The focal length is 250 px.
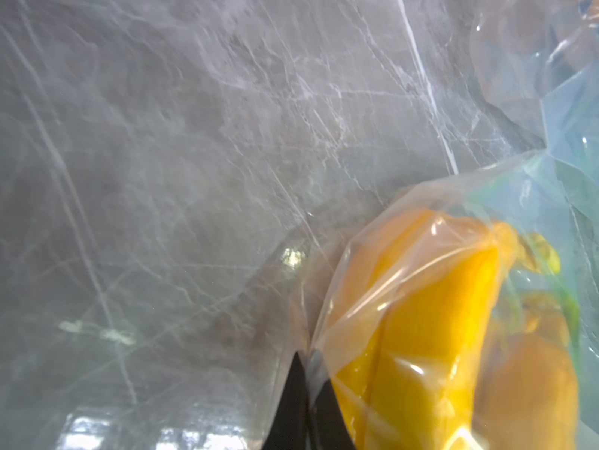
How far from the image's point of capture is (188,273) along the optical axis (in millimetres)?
115

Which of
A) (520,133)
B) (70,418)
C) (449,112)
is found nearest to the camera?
(70,418)

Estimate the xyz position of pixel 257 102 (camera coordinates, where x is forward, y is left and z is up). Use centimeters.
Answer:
(12.9, 2.1, 5.8)

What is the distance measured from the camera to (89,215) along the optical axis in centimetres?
10.4

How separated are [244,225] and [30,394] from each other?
9.5 centimetres

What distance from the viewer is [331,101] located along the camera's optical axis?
144 mm

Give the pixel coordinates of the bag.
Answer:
(424,233)

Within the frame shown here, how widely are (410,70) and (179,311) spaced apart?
0.629 ft

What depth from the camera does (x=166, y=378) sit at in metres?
0.11

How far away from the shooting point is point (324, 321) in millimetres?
135

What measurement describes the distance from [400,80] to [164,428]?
0.708 ft

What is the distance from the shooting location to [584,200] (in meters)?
0.24

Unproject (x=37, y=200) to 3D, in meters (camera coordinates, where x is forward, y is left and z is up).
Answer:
(0.098, 0.098, 0.009)

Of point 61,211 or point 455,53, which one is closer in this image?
point 61,211

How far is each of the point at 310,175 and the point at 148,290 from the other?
0.09 m

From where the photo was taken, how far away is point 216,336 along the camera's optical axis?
4.62 inches

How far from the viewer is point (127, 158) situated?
0.11 m
